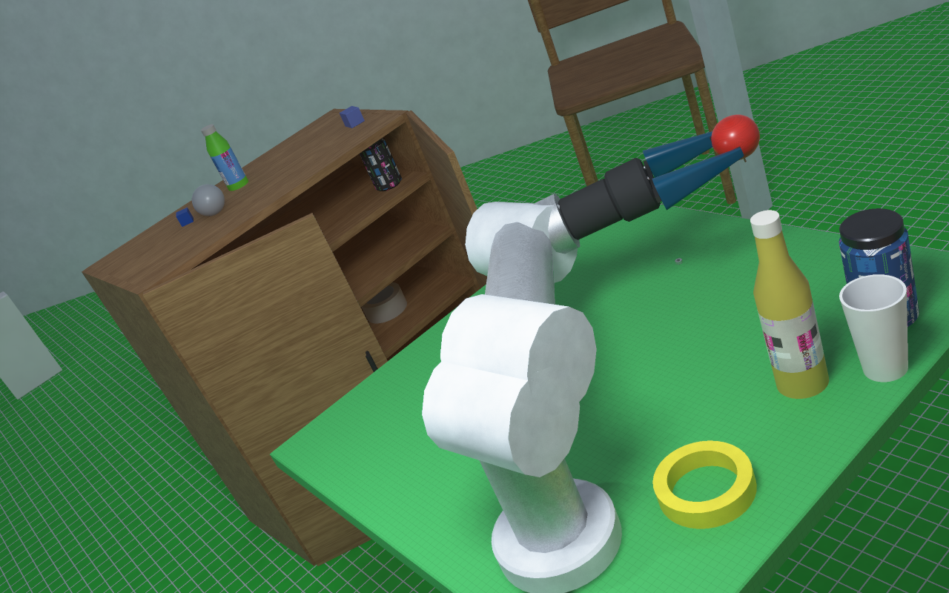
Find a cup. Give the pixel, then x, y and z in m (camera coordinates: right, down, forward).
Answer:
[878,325], at (0.437, 0.032, 1.008)

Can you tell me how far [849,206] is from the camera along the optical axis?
254.8 cm

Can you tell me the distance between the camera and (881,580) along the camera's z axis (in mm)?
1580

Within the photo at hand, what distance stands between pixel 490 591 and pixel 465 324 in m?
0.30

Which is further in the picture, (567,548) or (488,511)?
(488,511)

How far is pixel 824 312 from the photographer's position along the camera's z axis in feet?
3.93

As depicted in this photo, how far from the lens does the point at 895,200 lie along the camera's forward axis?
2.49 metres

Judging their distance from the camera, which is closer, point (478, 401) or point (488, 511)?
point (478, 401)

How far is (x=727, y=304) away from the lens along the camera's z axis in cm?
128.4

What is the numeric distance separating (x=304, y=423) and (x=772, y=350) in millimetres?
1141

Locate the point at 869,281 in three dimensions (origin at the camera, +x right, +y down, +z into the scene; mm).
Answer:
(445, -17, 1049)

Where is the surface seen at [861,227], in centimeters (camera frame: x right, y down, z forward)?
(44.8, -8.0, 107.8)

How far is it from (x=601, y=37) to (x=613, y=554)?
2832 millimetres

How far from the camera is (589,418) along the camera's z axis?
3.899 ft

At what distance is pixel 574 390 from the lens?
92.1 cm

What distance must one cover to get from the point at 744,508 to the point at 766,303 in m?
0.22

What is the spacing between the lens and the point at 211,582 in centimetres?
219.7

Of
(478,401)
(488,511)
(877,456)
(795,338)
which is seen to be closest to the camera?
(478,401)
